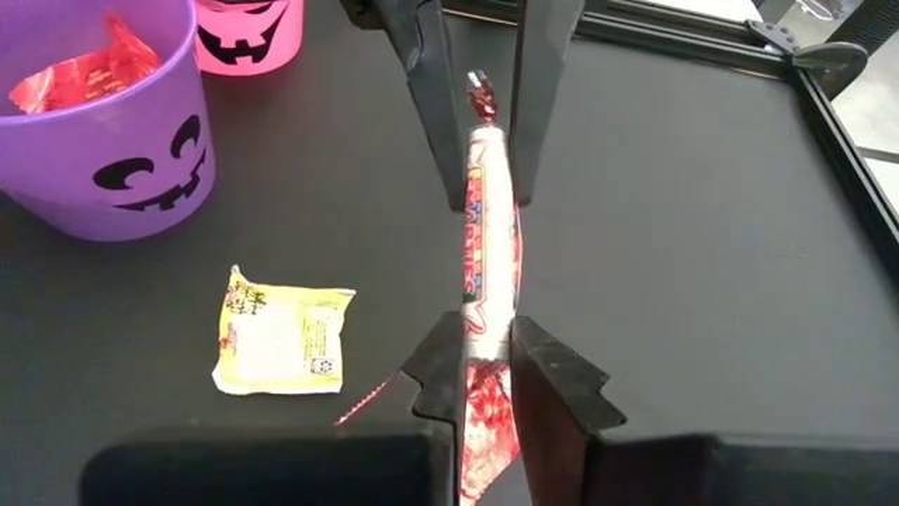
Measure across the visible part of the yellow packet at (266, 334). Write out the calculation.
Physical size ≈ 7.1 cm
Edge pixels: (218, 328), (341, 345)
Apparent size = √((341 - 218)² + (345 - 328)²) = 124 px
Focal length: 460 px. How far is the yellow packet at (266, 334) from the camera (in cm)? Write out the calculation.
Depth = focal length · physical size / apparent size = 460 · 7.1 / 124 = 26.3 cm
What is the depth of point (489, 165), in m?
0.113
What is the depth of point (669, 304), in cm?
33.8
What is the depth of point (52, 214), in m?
0.256
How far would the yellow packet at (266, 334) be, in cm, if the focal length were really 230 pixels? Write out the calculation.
Depth = focal length · physical size / apparent size = 230 · 7.1 / 124 = 13.2 cm
